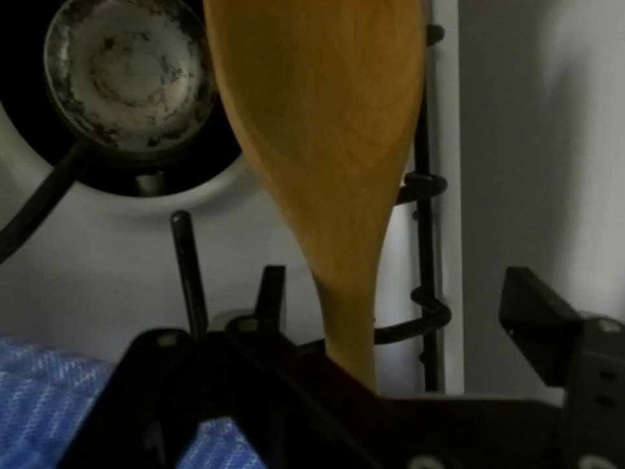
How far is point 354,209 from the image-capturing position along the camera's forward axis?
0.163 meters

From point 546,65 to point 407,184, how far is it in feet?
0.371

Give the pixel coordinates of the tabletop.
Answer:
(105, 300)

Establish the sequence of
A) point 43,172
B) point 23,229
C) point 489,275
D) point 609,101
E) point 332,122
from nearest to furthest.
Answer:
point 23,229
point 332,122
point 43,172
point 609,101
point 489,275

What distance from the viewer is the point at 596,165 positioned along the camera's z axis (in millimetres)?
244

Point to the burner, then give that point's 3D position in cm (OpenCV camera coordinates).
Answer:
(128, 78), at (-6.7, -5.7, 17.3)

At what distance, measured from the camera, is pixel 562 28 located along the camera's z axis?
23.9 centimetres

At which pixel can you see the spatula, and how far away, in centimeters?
(333, 111), 15.8 centimeters

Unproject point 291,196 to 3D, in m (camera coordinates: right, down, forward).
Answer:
(-0.007, -0.012, 0.156)

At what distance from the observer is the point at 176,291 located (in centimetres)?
20.4

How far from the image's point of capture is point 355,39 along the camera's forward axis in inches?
6.22

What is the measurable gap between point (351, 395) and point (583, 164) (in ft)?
0.714

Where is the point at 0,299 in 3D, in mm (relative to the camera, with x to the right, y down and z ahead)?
(-118, 25, 179)

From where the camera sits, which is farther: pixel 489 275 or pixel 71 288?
pixel 489 275

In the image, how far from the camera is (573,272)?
262 millimetres

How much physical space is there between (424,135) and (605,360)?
0.399 ft

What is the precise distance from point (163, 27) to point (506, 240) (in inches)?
8.05

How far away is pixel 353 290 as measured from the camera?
0.169 meters

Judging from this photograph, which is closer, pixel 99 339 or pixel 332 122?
pixel 332 122

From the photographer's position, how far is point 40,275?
0.183 meters
